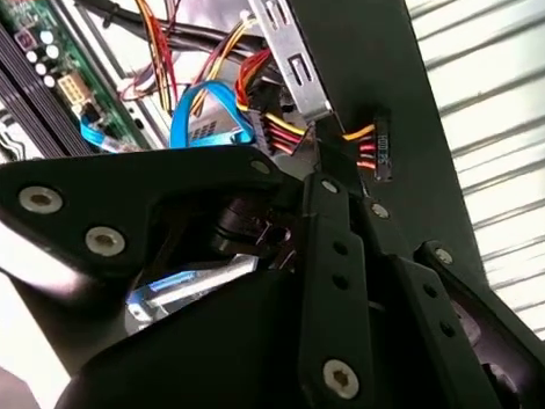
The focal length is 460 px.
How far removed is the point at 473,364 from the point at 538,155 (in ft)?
1.167

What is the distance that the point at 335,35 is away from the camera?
157 mm

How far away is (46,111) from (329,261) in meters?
0.312

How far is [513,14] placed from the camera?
0.314 metres

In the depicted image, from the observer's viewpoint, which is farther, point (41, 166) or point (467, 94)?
point (467, 94)

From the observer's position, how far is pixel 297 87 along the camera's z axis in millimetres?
173

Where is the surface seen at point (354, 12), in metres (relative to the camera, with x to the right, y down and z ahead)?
(0.028, -0.066, 0.153)

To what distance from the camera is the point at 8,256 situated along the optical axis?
0.226 ft

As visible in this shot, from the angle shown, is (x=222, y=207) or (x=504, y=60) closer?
(x=222, y=207)

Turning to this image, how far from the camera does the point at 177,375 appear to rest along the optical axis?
0.063 meters

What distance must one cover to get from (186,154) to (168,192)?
0.052ft

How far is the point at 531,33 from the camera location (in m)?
0.321

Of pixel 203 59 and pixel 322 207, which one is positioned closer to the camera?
pixel 322 207

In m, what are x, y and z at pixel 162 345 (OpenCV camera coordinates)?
(-0.015, 0.020, 0.066)

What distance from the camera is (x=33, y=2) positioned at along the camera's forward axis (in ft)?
0.987

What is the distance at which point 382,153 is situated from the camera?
163 millimetres

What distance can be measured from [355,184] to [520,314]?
417mm

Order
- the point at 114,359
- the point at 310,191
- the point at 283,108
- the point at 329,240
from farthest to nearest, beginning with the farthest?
the point at 283,108
the point at 310,191
the point at 329,240
the point at 114,359

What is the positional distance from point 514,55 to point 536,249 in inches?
7.58

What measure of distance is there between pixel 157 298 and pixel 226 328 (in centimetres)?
18.6

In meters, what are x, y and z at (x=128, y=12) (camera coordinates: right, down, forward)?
(-0.084, -0.112, 0.265)

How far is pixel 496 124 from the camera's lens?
1.179 feet

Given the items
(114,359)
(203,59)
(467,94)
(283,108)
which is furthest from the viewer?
(467,94)
